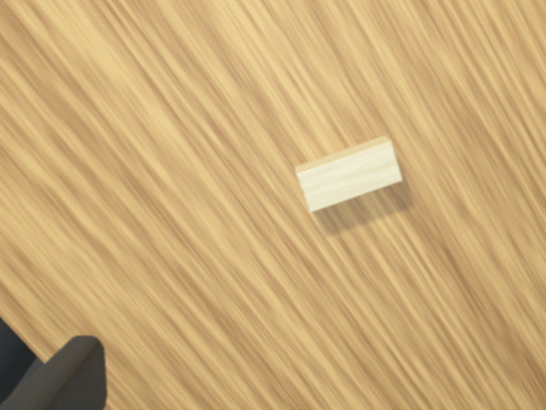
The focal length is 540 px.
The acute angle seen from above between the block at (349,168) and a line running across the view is 20°.
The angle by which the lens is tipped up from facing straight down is 17°.
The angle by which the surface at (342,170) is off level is 0°.
